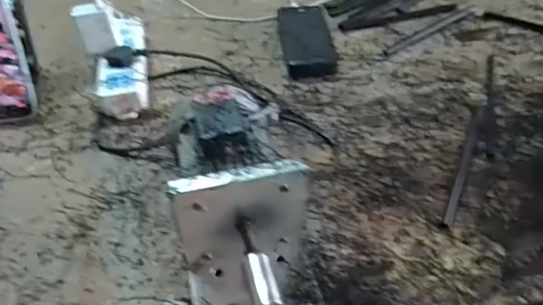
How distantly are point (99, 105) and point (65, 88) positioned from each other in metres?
0.105

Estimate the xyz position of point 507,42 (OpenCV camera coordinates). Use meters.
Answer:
(0.360, -0.168, 0.755)

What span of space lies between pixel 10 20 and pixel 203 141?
327 millimetres

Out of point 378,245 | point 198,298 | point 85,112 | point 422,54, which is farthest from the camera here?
point 422,54

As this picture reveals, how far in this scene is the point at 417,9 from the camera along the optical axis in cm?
82.5

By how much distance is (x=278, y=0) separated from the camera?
837 mm

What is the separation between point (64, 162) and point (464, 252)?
45.3 cm

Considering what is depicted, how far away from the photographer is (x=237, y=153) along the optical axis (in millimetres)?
438

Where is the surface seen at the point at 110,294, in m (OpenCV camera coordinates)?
(-0.151, 0.134, 0.462)

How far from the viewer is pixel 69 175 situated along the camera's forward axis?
1.862ft

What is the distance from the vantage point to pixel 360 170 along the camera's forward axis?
57.3 cm

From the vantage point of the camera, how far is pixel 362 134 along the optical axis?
2.021 feet

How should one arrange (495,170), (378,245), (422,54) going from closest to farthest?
1. (378,245)
2. (495,170)
3. (422,54)

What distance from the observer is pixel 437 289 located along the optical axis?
46.6cm

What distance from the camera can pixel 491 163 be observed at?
0.586 metres

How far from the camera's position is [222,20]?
0.799 metres

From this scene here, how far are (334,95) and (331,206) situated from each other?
0.618 feet

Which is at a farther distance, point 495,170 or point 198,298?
point 495,170

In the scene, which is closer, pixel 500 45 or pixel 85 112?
pixel 85 112

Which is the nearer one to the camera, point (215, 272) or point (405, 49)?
point (215, 272)

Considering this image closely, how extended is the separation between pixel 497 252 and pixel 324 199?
0.181 meters

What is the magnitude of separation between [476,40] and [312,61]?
0.902 feet

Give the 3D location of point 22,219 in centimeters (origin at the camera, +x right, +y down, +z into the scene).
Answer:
(-26.4, 7.1, 52.3)
